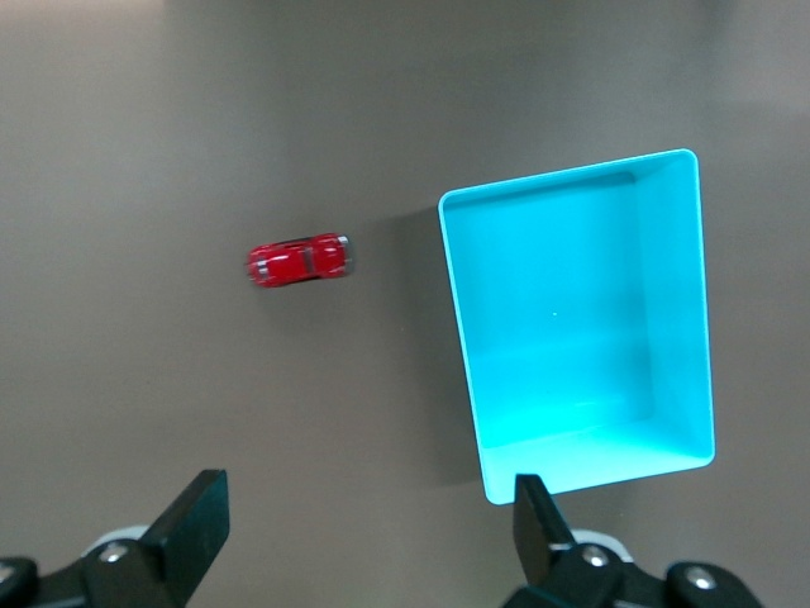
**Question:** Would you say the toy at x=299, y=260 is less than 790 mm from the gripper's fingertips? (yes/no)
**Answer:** yes

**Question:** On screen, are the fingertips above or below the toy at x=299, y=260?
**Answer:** below

